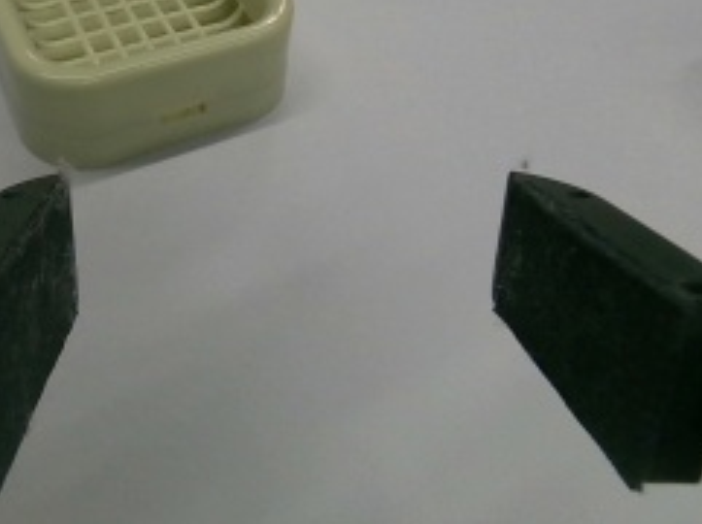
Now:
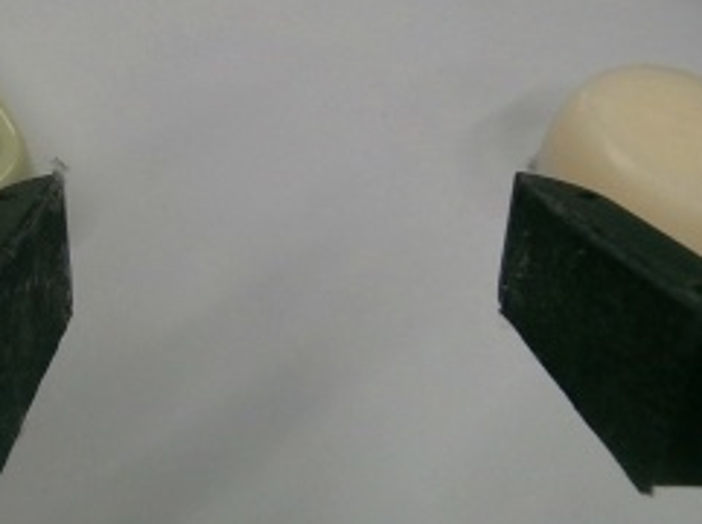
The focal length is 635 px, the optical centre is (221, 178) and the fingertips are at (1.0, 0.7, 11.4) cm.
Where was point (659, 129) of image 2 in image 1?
out of view
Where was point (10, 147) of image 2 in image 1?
[277, 3]
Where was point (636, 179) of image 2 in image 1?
out of view
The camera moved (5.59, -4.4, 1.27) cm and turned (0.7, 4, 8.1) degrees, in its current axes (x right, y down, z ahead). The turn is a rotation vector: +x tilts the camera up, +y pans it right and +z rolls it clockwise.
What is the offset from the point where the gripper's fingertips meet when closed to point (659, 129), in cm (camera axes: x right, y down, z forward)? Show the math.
In image 1: out of view, so can't triangulate
Estimated depth: about 18.8 cm
Right of the camera = (x - centre x) * depth / focal length = (659 - 221) * 18.8 / 635 = 13.0 cm
Down from the camera = (y - centre y) * depth / focal length = (129 - 178) * 18.8 / 635 = -1.5 cm
From the fingertips = (right, down, depth) - fingertips = (13.0, -1.5, 18.8) - (1.0, 0.7, 11.4) = (12.0, -2.2, 7.4) cm
Between the fingers? no
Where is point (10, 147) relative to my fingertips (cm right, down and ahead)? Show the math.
In image 1: (277, 3)
Lens distortion: small
Without the rotation = (277, 3) rotated by (-0.7, -4, -8.1) degrees = (208, 9)
Shift in x = 208 - 10 = 198 px
Pixels from centre = 208 - 221 = -13 px
Depth = (focal length * move right - pixels from centre * move ahead) / shift = (635 * 5.59 - (-13) * 1.27) / 198 = (3549.65 - (-16.51)) / 198 = 3566.16 / 198 = 18.0 cm
Right of the camera = (x - centre x) * depth / focal length = (10 - 221) * 18.0 / 635 = -6.0 cm
Down from the camera = (y - centre y) * depth / focal length = (147 - 178) * 18.0 / 635 = -0.9 cm
From the fingertips = (right, down, depth) - fingertips = (-6.0, -0.9, 18.0) - (1.0, 0.7, 11.4) = (-7.0, -1.6, 6.6) cm
Between the fingers? no
